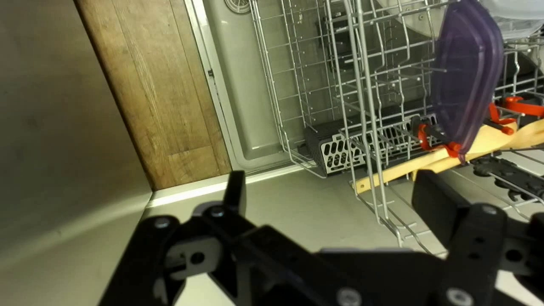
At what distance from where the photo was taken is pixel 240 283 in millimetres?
98

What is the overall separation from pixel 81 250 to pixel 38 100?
0.280 metres

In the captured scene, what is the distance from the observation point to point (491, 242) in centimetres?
9.2

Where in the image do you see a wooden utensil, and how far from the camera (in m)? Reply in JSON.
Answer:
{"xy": [399, 169], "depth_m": 0.436}

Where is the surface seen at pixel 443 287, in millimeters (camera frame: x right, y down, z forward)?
(40, 32, 73)

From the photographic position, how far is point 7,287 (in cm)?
40.6

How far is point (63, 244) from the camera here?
1.729 ft

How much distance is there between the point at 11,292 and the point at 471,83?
63.6 centimetres

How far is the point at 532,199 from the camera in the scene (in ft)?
1.585

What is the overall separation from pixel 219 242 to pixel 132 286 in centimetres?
3.1

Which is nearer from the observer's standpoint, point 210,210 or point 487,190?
point 210,210

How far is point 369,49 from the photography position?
0.840 meters

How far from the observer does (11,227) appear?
1.424 feet

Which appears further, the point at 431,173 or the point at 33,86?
the point at 33,86

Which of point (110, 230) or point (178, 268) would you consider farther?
point (110, 230)

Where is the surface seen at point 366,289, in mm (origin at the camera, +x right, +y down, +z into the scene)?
(22, 32, 72)

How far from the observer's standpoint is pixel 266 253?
87 mm

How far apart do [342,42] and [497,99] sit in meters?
0.408
